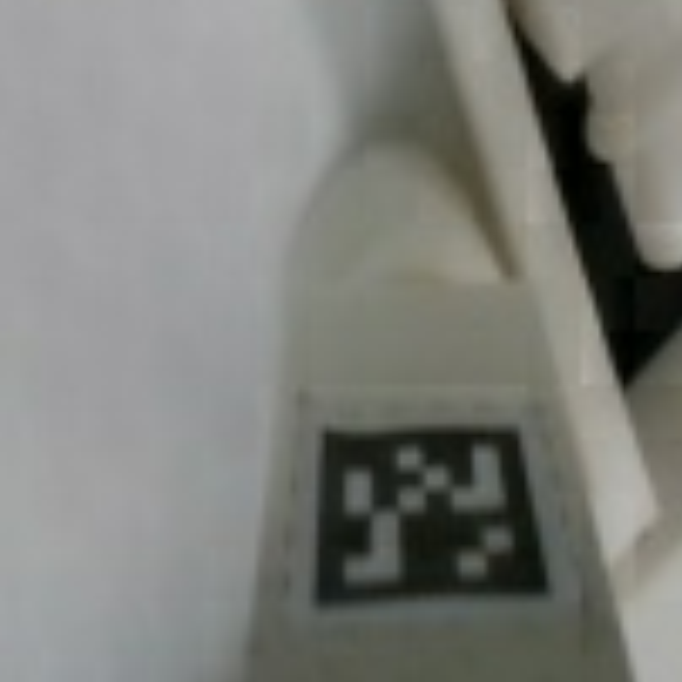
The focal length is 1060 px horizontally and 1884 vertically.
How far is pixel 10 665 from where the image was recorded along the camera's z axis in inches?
6.40

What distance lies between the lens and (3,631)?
161 millimetres

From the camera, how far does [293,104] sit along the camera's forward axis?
0.497ft

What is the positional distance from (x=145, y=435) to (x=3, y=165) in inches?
1.16

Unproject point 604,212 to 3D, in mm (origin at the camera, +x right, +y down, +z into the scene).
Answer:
(40, -11, 159)

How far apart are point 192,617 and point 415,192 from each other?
0.05m

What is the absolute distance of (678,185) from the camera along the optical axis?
0.468 ft

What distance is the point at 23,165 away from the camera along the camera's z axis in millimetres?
149

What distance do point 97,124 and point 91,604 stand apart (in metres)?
0.04

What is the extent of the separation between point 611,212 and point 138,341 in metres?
0.07

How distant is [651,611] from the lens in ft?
0.49

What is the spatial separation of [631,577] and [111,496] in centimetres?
7.6

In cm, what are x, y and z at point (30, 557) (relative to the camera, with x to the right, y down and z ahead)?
(-4.6, 1.8, 16.0)

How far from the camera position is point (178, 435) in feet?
0.52

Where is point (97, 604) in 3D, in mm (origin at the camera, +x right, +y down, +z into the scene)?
(-37, 22, 162)

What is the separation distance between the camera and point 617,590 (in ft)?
0.49

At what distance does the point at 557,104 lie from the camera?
0.15 meters
